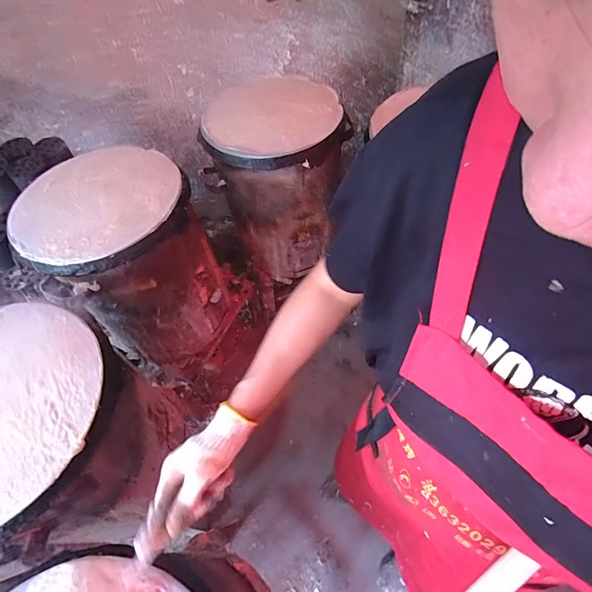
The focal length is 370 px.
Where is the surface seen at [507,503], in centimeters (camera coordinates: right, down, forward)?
(15.6, 15.3, 27.3)

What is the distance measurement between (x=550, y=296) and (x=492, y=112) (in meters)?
0.11

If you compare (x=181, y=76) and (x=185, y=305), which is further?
(x=181, y=76)

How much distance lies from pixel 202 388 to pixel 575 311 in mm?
1364

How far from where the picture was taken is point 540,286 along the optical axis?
0.22m

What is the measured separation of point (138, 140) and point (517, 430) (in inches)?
68.99

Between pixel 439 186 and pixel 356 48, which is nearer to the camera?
pixel 439 186

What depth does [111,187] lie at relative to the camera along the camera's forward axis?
0.85 metres

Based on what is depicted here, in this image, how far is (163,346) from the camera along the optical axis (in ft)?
3.53

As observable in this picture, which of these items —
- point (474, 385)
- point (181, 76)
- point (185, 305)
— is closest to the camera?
point (474, 385)

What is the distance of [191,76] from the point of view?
4.736ft

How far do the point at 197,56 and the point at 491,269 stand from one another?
5.050 feet

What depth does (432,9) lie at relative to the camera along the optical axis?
3.826 ft

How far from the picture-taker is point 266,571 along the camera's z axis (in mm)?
1139

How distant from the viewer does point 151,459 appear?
80.6cm

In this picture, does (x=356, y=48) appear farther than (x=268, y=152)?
Yes

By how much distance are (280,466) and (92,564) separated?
907 millimetres

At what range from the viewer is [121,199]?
822 mm

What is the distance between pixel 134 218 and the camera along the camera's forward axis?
788 millimetres

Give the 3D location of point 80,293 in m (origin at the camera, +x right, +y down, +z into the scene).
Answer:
(-0.470, -0.006, 0.806)

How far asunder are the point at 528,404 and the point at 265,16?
1597mm

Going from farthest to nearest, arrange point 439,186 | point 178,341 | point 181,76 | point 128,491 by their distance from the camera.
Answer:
1. point 181,76
2. point 178,341
3. point 128,491
4. point 439,186

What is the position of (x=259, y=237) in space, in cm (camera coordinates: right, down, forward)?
(-11.9, -18.9, 120.3)
